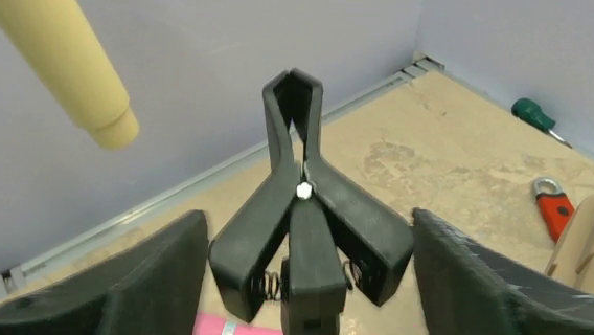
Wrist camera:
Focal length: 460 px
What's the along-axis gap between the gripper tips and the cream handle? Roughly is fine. about 8 centimeters
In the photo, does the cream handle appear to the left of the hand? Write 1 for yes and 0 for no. 1
